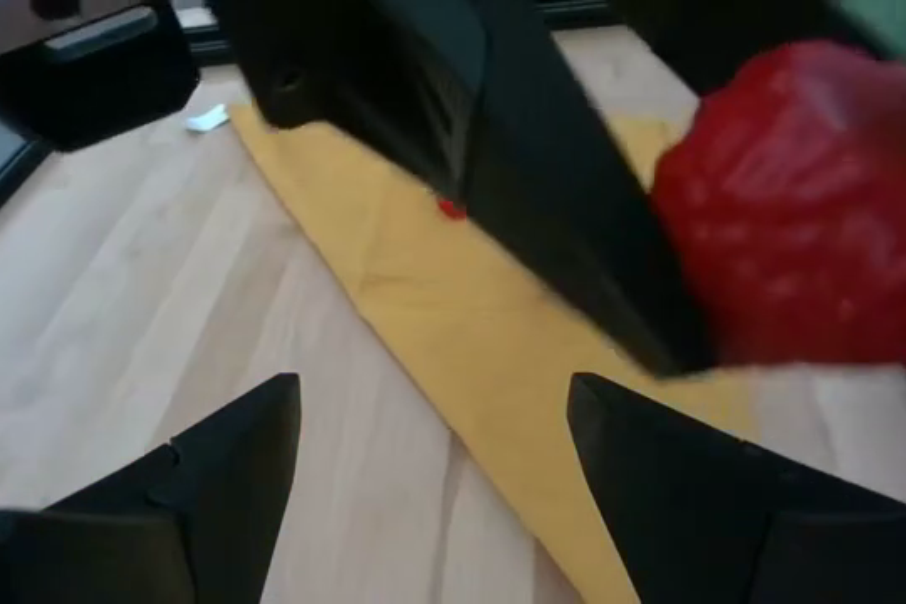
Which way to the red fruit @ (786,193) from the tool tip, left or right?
right

